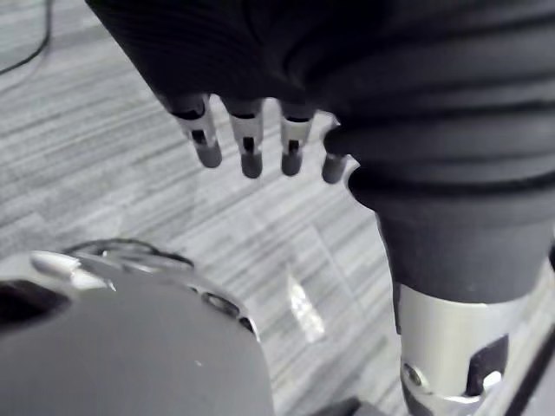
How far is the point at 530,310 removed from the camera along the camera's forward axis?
1117 mm

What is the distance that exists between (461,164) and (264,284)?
1.985ft

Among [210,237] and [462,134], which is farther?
[210,237]

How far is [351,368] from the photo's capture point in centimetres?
74.1

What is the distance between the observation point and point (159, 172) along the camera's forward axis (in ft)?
1.89

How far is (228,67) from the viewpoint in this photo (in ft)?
0.28

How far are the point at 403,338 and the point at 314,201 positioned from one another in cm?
59.3

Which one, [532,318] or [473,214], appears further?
[532,318]

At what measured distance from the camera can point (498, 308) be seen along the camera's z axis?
0.12 m

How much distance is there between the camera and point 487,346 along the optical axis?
0.433 feet

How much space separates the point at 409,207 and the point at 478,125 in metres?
0.03

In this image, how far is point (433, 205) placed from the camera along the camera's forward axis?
86mm

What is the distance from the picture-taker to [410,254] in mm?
110

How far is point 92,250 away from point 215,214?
0.25 m

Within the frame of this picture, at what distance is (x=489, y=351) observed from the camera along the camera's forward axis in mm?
134

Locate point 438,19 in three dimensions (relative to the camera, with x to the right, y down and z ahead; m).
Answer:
(0.039, -0.050, 0.066)

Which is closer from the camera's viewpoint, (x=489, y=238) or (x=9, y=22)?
(x=489, y=238)

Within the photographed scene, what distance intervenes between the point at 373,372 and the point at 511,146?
85.8 cm

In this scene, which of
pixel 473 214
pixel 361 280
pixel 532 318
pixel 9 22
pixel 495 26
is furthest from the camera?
pixel 532 318

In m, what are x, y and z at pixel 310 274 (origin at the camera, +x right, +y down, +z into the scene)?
(0.072, 0.154, 0.712)

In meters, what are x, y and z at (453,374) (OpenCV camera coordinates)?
(0.094, 0.087, 0.147)

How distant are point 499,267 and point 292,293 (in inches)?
23.99

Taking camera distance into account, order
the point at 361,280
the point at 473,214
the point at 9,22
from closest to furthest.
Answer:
the point at 473,214, the point at 9,22, the point at 361,280
